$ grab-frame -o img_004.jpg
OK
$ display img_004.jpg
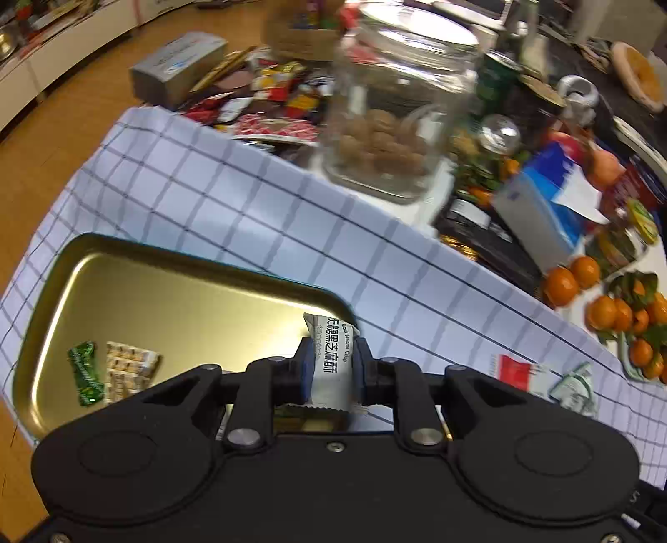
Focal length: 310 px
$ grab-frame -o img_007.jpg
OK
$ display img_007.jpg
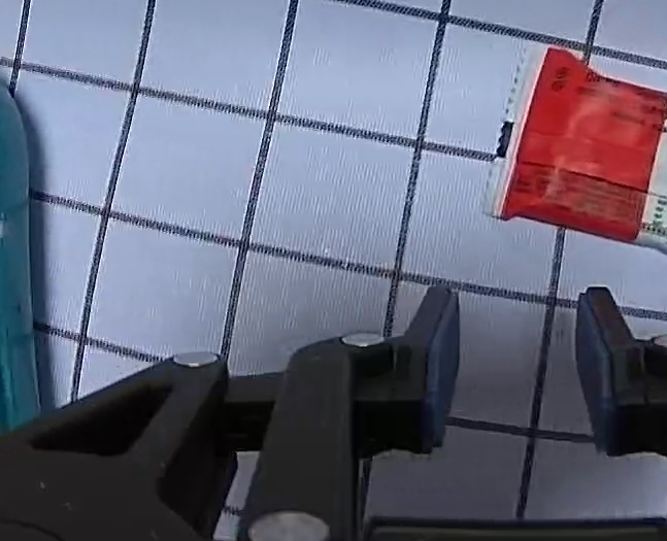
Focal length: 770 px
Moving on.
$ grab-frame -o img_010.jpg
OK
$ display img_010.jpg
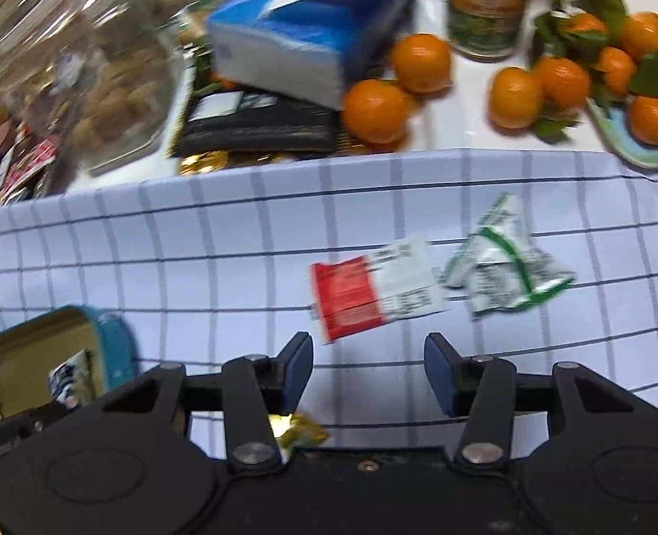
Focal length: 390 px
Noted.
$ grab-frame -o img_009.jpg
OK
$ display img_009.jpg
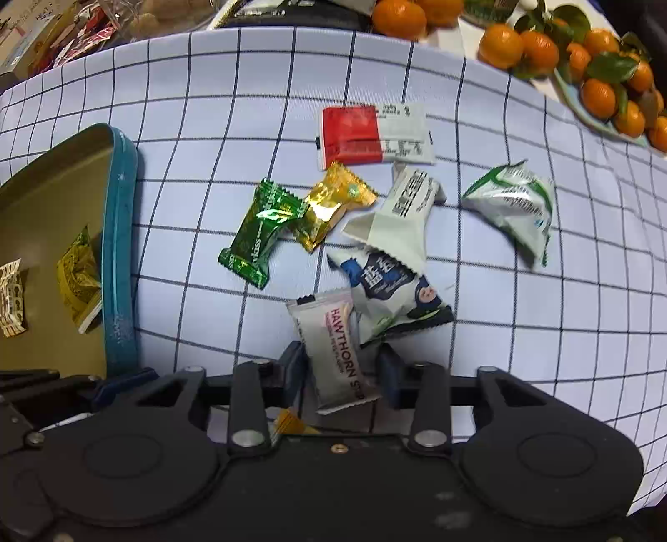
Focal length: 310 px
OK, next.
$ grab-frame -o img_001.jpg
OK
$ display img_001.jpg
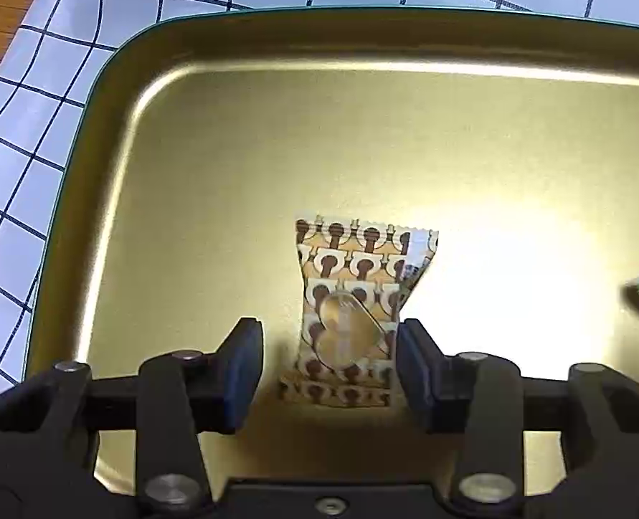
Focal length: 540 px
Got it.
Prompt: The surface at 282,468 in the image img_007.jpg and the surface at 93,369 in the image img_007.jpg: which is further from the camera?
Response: the surface at 93,369 in the image img_007.jpg

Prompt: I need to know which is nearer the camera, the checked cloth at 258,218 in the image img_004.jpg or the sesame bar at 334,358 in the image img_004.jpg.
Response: the sesame bar

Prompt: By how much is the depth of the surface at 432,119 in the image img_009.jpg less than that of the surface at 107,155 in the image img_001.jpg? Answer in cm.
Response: 3.6 centimeters

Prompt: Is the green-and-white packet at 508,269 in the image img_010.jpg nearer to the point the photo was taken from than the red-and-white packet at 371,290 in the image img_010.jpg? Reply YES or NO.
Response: YES

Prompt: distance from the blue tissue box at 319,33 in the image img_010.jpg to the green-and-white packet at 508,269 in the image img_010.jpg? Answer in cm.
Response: 17.0 centimeters

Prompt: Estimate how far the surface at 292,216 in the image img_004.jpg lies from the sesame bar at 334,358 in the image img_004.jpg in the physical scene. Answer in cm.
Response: 15.4 centimeters

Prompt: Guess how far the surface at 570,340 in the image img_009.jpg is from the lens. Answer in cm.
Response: 16.8 centimeters

